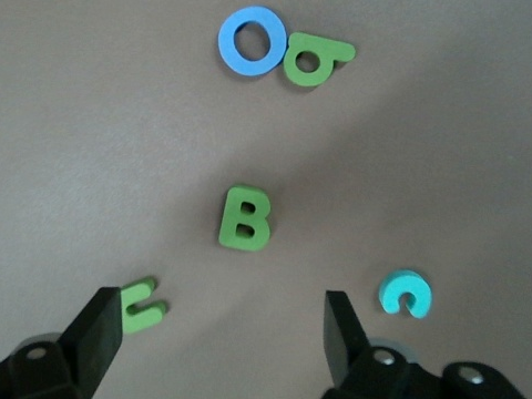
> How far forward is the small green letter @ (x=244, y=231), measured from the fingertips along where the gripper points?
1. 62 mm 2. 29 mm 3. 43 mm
1.
